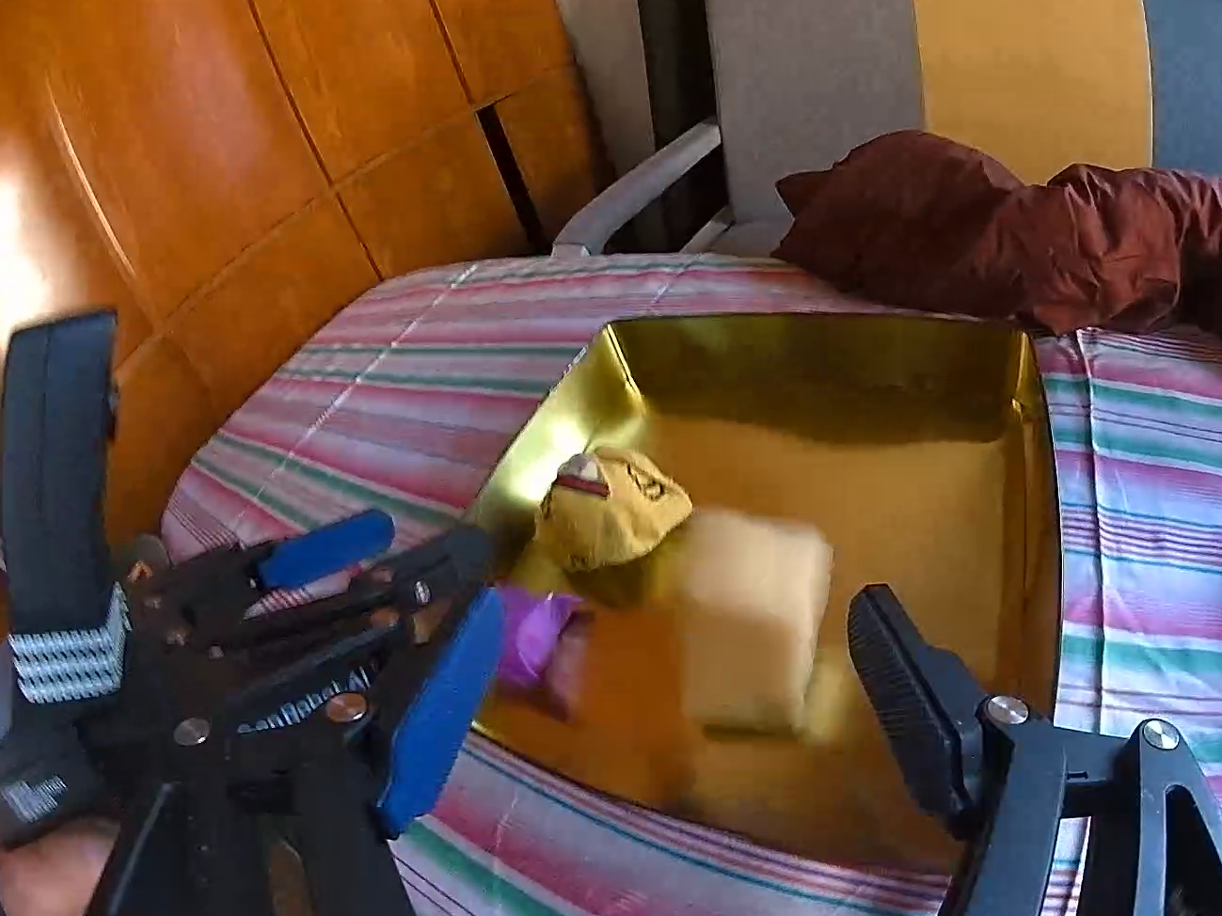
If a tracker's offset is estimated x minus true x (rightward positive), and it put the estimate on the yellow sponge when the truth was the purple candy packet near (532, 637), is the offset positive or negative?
positive

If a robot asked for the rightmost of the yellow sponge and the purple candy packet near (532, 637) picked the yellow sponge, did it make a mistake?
no

